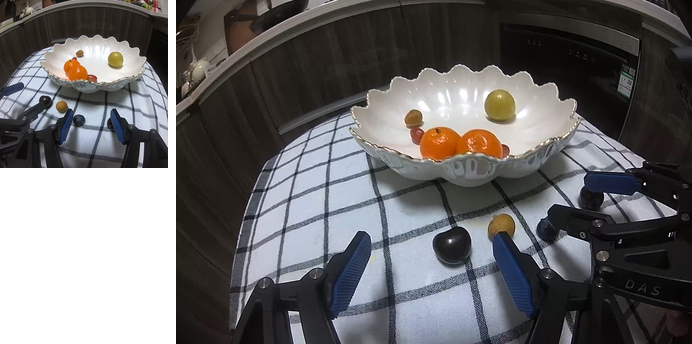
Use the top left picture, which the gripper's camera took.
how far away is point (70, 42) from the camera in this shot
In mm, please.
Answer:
293 mm
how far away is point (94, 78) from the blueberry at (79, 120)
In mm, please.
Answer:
101 mm
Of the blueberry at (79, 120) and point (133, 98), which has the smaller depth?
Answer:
the blueberry at (79, 120)
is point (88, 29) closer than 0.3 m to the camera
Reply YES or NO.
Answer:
NO
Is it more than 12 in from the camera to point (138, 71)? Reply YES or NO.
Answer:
NO
